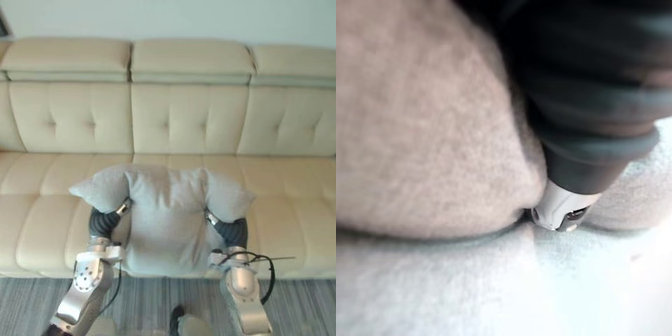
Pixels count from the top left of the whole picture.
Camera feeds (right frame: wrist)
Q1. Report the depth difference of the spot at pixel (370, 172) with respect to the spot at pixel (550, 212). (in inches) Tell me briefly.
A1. Close to -1.2 inches.

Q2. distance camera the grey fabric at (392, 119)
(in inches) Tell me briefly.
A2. 1.9 inches, roughly.

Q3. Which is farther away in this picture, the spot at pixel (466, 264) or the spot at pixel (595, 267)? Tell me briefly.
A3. The spot at pixel (595, 267) is farther.

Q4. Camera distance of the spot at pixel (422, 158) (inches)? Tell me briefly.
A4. I'd say 2.0 inches.

